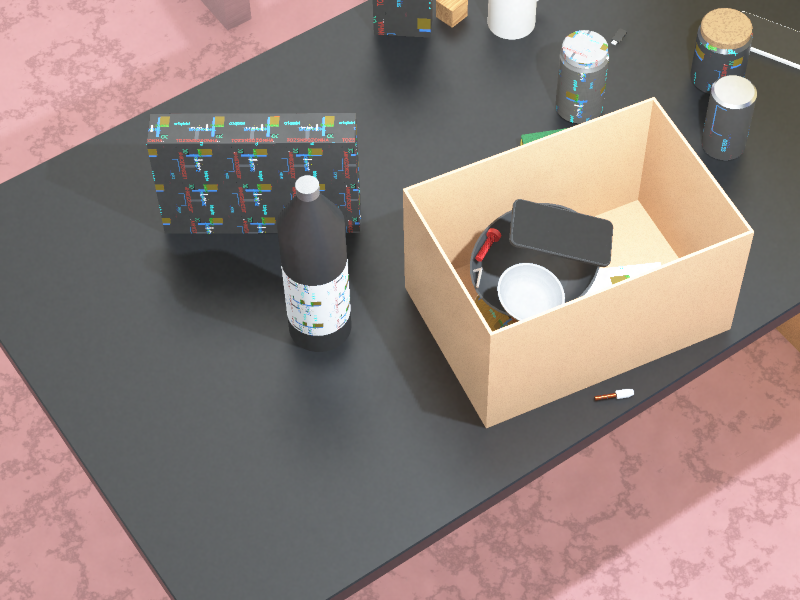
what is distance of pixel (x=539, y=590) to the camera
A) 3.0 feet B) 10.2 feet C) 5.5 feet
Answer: B
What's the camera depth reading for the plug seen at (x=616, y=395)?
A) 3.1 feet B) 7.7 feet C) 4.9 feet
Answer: B
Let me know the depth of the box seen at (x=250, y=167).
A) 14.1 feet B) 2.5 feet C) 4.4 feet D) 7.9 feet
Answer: D
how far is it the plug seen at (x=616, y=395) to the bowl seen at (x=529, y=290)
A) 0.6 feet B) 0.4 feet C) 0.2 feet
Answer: A
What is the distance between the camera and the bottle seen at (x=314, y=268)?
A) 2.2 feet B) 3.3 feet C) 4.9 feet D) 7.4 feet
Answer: D
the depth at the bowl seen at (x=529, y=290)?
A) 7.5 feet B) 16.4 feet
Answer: A
